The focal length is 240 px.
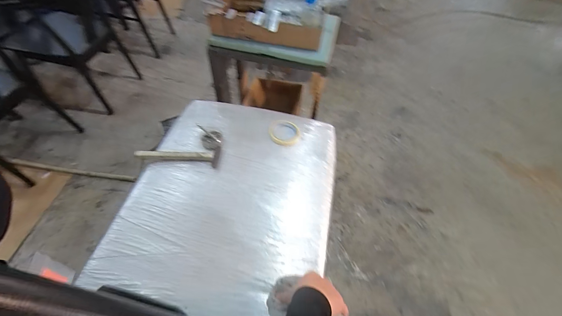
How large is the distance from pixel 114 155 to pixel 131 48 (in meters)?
1.33

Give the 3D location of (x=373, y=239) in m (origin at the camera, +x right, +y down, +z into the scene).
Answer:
(0.494, 0.433, 1.302)

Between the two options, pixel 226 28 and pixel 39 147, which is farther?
pixel 39 147

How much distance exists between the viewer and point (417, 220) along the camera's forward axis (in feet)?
4.46

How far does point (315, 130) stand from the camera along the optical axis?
801 millimetres

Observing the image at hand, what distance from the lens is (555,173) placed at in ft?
4.90

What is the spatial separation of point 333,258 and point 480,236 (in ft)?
2.58

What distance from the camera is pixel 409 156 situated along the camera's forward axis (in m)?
1.64

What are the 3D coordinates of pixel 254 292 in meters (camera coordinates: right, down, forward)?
(-0.055, 0.281, 0.513)

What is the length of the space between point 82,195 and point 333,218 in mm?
1412

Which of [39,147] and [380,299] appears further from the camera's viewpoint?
[39,147]

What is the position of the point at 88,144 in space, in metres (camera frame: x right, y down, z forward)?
(-1.198, -0.087, 1.519)

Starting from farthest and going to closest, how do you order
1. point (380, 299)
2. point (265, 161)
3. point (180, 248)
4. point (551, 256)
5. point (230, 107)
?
point (551, 256), point (380, 299), point (230, 107), point (265, 161), point (180, 248)

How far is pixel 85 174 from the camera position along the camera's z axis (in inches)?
56.50

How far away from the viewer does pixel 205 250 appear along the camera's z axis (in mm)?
553

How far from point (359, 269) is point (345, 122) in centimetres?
101.2

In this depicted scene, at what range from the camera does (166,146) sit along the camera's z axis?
2.393 ft

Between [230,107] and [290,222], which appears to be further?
[230,107]

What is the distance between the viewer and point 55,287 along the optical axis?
0.532ft

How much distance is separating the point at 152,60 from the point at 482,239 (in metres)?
2.67

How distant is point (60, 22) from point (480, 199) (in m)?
2.66

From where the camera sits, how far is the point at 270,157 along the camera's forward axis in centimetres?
70.0

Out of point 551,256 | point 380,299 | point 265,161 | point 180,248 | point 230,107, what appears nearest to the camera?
point 180,248
